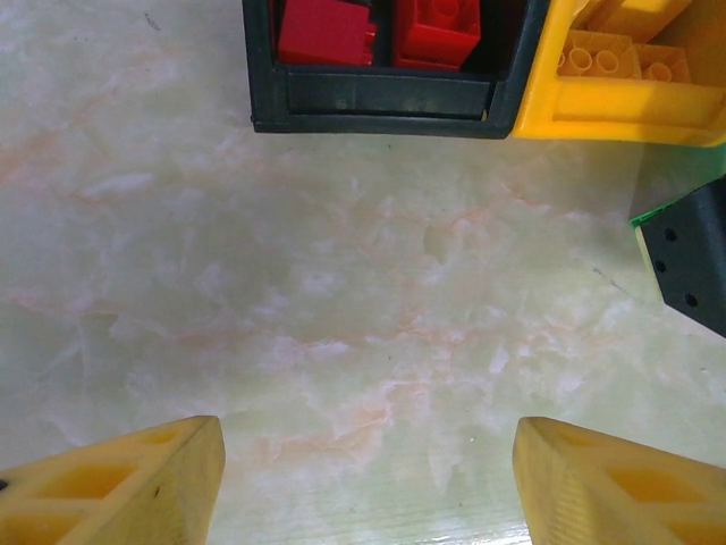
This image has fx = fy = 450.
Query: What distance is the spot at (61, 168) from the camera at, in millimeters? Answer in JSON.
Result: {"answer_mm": 204}
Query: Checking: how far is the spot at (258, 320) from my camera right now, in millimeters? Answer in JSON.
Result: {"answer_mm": 204}
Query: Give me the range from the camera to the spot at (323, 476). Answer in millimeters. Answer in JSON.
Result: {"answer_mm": 195}
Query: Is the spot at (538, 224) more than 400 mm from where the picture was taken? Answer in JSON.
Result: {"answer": false}
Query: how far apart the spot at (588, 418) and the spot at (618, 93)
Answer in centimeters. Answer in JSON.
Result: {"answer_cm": 15.7}
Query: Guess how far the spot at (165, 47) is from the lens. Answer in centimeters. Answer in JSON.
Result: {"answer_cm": 22.5}
